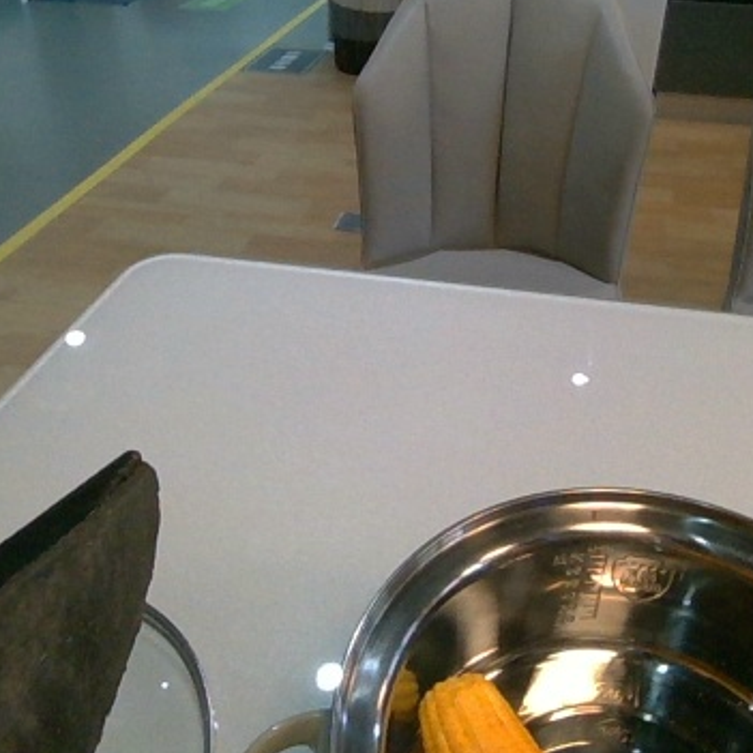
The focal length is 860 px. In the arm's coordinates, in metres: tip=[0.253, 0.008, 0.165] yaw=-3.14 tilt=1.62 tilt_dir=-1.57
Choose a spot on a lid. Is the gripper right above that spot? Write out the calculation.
Lid: at (183, 726)
Where the gripper would land: below the picture
Gap right in the picture ~ -0.126 m
Gap up in the picture ~ 0.216 m
Picture right, in the arm's axes = (cos(yaw), sin(yaw)) = (cos(-3.14), sin(-3.14)) = (-1.000, -0.002)
Picture up, in the arm's axes = (-sin(yaw), cos(yaw)) = (0.002, -1.000)
Move = gap right * picture right + gap up * picture up = -0.126 * (-1.000, -0.002) + 0.216 * (0.002, -1.000) = (0.126, -0.216) m
New position = tip + move = (0.253, 0.008) + (0.126, -0.216) = (0.379, -0.208) m
Length of the move = sqrt(0.126**2 + (-0.216)**2) = 0.250 m
Lined up (within 0.02 m)? 0.250 >= 0.02, so no
